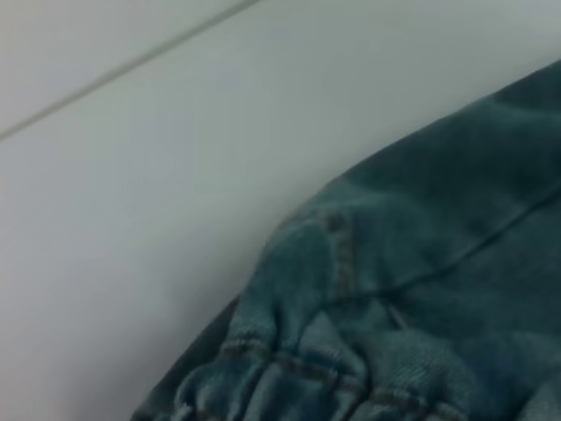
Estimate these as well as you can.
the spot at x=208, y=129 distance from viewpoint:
14.0 inches
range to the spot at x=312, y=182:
13.6 inches
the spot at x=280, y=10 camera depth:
15.2 inches
